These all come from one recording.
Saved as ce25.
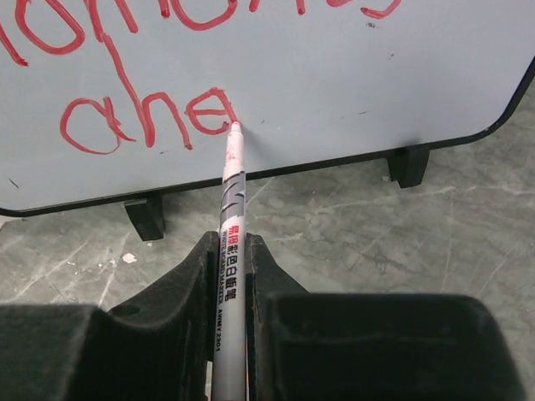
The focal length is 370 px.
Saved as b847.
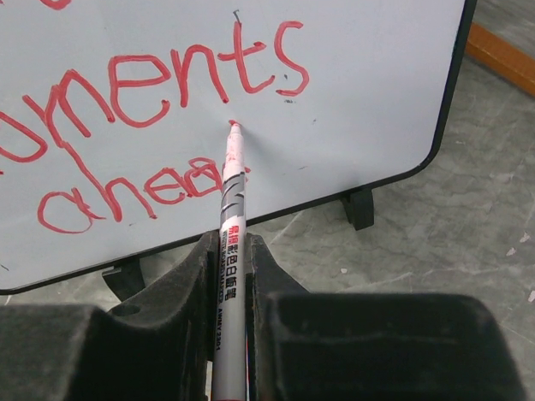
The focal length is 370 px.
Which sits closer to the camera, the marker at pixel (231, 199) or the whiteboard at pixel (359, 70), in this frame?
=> marker
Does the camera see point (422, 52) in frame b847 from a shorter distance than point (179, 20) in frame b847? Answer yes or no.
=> No
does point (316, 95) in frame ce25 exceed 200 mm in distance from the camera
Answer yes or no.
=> No
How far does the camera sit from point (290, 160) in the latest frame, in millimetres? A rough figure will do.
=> 209
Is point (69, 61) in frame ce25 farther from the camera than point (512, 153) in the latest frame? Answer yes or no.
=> No
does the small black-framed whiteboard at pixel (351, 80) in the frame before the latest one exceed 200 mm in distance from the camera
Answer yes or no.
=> No
